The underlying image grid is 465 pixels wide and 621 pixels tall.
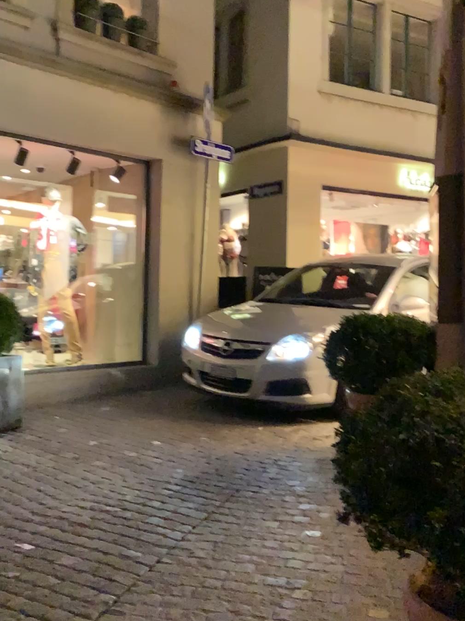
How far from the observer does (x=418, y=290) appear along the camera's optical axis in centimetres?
494

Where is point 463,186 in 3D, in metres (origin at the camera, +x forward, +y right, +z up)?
(4.64, 1.47, 0.79)

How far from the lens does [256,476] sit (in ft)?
15.2

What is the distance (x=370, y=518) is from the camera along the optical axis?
6.40ft

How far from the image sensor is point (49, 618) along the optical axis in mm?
2796

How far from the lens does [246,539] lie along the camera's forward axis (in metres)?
3.61

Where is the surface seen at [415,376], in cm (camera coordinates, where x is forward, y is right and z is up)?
(199, 49, -18)

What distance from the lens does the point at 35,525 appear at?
3755mm

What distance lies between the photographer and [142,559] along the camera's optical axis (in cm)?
335

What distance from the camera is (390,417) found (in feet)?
6.92

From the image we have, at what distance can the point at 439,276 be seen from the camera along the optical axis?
4.71 meters
